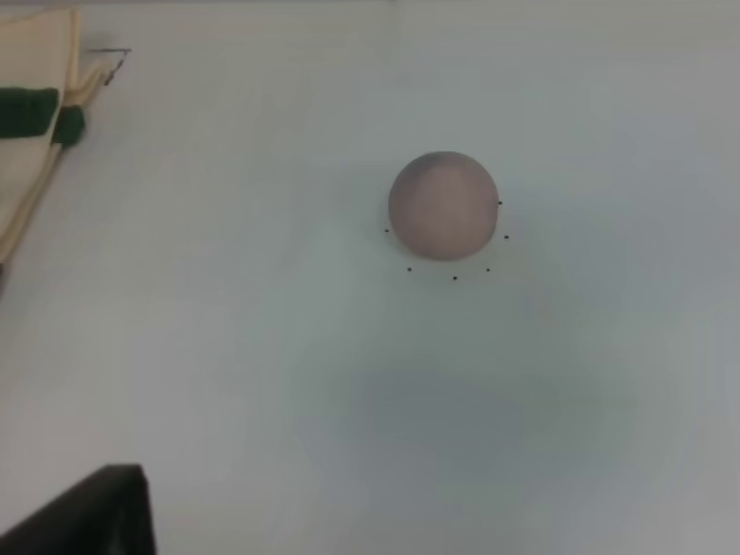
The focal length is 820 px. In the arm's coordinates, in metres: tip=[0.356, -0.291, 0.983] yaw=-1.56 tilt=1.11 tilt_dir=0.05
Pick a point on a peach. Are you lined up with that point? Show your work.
Peach: at (443, 205)
Spot straight below the gripper: below the image
Offset right in the image ~ -0.013 m
Offset up in the image ~ 0.281 m
Image right, in the arm's axes = (cos(yaw), sin(yaw)) = (cos(-1.56), sin(-1.56)) = (0.011, -1.000)
Image up, in the arm's axes = (-sin(yaw), cos(yaw)) = (1.000, 0.011)
Move = offset right * image right + offset up * image up = -0.013 * (0.011, -1.000) + 0.281 * (1.000, 0.011) = (0.281, 0.016) m
New position = tip + move = (0.356, -0.291) + (0.281, 0.016) = (0.637, -0.275) m
Distance to move = sqrt(0.281**2 + 0.016**2) = 0.281 m
Lined up (within 0.02 m)? 0.281 >= 0.02, so no
